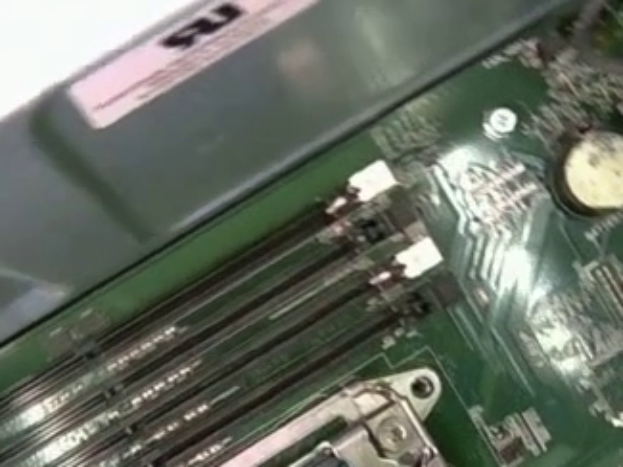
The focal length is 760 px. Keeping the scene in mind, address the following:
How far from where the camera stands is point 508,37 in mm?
204

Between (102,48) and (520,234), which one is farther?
(520,234)

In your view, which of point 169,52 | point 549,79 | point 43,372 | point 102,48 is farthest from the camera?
point 549,79

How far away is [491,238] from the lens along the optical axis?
199 millimetres

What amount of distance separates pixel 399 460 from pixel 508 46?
0.110 meters

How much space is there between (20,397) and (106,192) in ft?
0.293

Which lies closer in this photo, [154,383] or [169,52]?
[169,52]

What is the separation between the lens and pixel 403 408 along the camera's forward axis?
187 mm

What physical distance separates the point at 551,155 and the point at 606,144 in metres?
0.013

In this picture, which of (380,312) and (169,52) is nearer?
(169,52)

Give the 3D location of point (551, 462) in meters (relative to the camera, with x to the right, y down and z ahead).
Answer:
(0.061, 0.059, 0.194)

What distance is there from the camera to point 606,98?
20.7cm

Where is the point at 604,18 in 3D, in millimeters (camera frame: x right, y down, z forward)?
(76, -55, 209)

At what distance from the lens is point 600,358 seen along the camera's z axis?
199mm

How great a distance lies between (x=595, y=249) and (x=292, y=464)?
0.095 m

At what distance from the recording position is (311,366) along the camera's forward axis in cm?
18.9

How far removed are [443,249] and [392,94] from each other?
0.041 meters

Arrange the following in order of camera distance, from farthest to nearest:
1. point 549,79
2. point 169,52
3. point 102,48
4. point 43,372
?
point 549,79 → point 43,372 → point 169,52 → point 102,48

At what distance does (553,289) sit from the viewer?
0.199 m

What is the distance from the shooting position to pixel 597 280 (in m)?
0.201

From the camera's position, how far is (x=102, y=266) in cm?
17.2

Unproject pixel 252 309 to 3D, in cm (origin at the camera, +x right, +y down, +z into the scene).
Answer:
(-1.5, 1.9, 18.8)

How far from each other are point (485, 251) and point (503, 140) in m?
0.029
